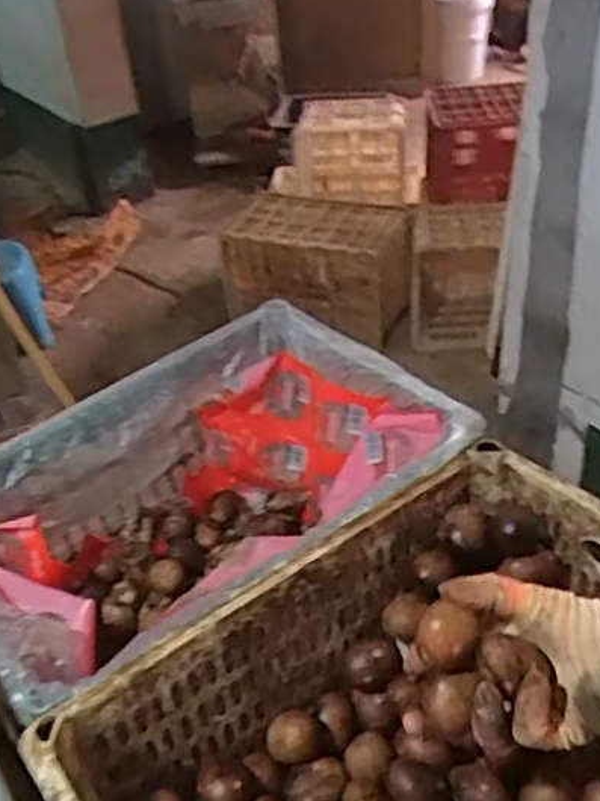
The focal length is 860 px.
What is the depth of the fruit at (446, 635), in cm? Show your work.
Edge pixels: (443, 598), (443, 671)
Physical size ≈ 4.4 cm
Size in pixels = 671 - 598 = 73 px
Depth = focal length * physical size / size in pixels = 860 * 4.4 / 73 = 51.8 cm
